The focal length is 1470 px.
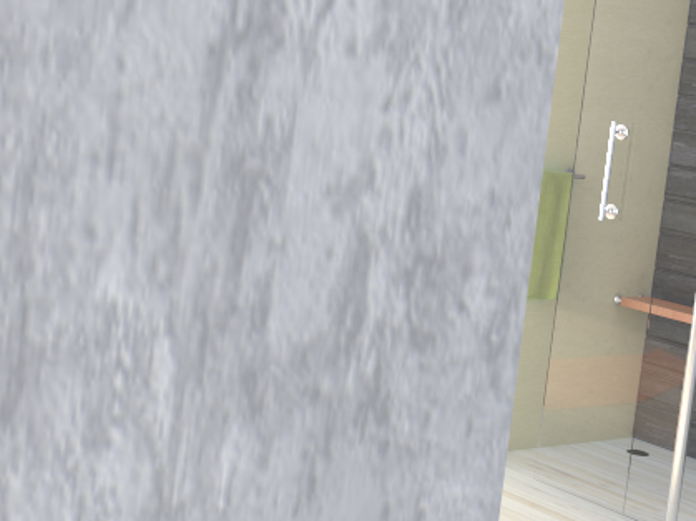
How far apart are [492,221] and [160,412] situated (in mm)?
79

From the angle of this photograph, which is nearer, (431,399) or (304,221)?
(304,221)

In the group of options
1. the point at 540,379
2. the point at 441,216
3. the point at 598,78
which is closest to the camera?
the point at 441,216

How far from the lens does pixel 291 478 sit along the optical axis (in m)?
0.26

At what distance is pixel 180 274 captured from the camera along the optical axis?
241mm

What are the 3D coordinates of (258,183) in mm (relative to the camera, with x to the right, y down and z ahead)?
(-15, -13, 248)

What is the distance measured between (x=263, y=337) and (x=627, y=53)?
4266 millimetres

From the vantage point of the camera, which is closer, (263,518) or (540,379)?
(263,518)

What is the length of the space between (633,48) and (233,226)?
4.26 meters

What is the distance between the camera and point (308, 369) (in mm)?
262

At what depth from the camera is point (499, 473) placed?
0.98 ft

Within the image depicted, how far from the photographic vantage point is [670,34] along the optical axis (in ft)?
14.0

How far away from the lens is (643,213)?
171 inches

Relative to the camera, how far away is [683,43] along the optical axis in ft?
13.9

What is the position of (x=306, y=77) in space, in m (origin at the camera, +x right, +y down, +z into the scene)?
(-0.01, -0.03, 0.25)

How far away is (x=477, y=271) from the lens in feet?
0.93

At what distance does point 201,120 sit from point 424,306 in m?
0.06

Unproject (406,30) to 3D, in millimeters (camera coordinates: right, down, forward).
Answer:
(10, -41, 263)

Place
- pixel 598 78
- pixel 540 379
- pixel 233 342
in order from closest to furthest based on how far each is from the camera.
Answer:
pixel 233 342 → pixel 598 78 → pixel 540 379

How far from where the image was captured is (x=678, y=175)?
13.9ft

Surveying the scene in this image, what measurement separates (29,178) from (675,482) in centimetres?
421

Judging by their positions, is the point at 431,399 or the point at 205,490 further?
the point at 431,399

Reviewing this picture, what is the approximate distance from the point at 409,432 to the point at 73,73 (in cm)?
10
